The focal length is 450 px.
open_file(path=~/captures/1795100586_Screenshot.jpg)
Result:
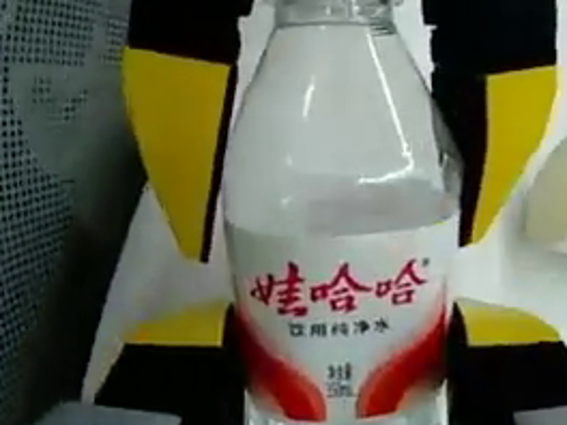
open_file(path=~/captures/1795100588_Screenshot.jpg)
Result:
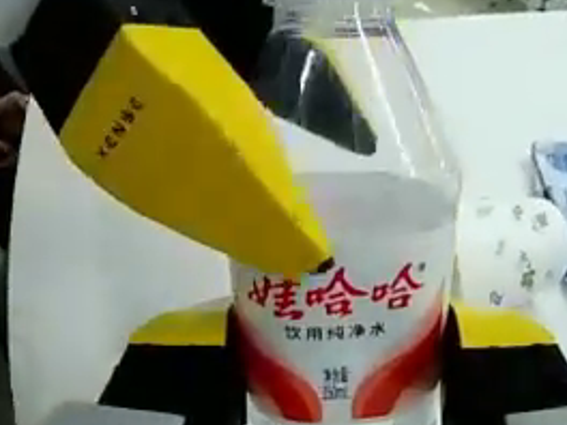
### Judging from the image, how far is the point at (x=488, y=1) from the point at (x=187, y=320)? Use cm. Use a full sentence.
The point at (x=488, y=1) and the point at (x=187, y=320) are 417.6 centimetres apart.

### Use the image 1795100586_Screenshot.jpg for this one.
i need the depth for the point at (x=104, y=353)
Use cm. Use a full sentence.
The point at (x=104, y=353) lies at roughly 16.9 centimetres from the camera.

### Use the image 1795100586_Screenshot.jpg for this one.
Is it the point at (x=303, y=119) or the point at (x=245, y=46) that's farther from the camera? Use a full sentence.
Of the point at (x=303, y=119) and the point at (x=245, y=46), the one farther from the camera is the point at (x=245, y=46).

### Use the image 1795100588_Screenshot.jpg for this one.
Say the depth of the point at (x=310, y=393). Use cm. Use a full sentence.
From the lens, the point at (x=310, y=393) is about 9.5 centimetres away.

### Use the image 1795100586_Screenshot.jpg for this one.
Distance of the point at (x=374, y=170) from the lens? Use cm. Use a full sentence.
In camera coordinates, the point at (x=374, y=170) has a depth of 8.4 centimetres.

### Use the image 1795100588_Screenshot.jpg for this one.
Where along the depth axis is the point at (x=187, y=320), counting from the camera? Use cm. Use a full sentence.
The point at (x=187, y=320) appears at a camera distance of 10.2 centimetres.

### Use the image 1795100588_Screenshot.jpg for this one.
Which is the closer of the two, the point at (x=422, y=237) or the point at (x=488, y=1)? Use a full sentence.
In the comparison between the point at (x=422, y=237) and the point at (x=488, y=1), the closer to the camera is the point at (x=422, y=237).

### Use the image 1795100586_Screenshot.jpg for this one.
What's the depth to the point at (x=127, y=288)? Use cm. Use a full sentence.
The estimated depth of the point at (x=127, y=288) from the camera is 18.4 centimetres.

